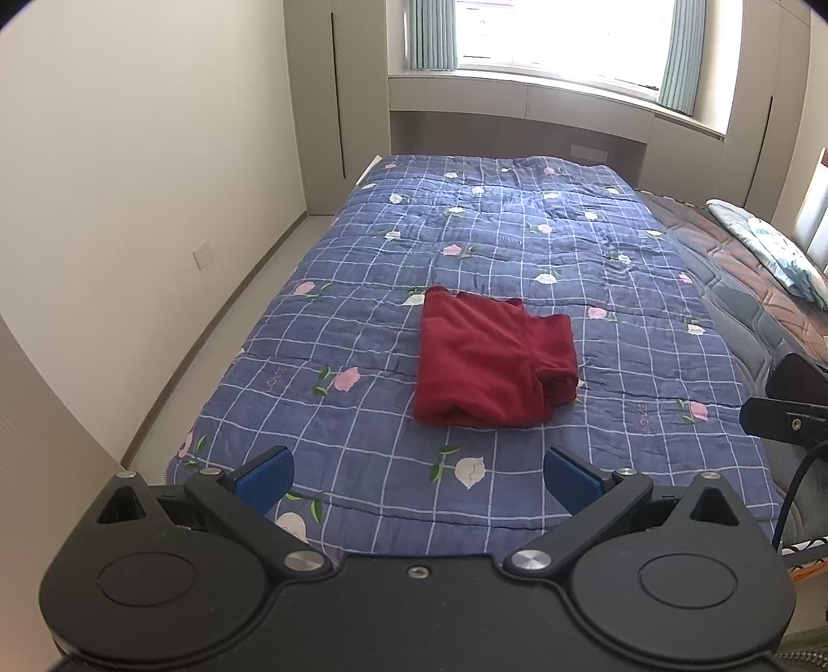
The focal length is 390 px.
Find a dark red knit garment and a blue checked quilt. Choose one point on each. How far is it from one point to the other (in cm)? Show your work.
Dark red knit garment: at (496, 365), depth ~ 57.4 cm
Blue checked quilt: at (320, 381), depth ~ 61.4 cm
Difference in the image plane ~ 27.5 cm
Depth difference = 61.4 - 57.4 = 4.0 cm
Distance = sqrt(difference in the image plane**2 + depth difference**2) = sqrt(27.5**2 + 4.0**2) = 27.8 cm
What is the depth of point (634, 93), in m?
1.74
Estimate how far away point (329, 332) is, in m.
0.69
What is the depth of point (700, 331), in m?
0.68
